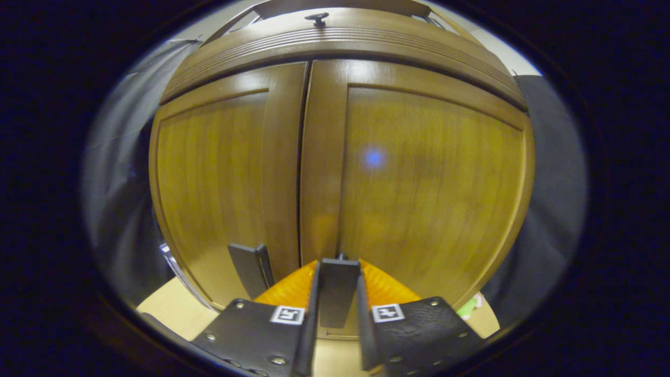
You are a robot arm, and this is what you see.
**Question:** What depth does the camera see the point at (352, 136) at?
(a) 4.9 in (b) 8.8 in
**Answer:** (a) 4.9 in

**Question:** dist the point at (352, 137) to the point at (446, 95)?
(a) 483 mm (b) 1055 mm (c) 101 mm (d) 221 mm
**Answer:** (c) 101 mm

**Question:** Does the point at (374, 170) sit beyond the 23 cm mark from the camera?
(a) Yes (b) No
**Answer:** (b) No

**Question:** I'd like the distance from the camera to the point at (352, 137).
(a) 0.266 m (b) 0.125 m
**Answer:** (b) 0.125 m

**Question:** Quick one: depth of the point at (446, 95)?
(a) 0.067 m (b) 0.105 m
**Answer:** (b) 0.105 m

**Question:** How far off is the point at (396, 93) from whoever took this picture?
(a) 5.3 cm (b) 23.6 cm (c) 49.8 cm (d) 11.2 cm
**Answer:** (d) 11.2 cm

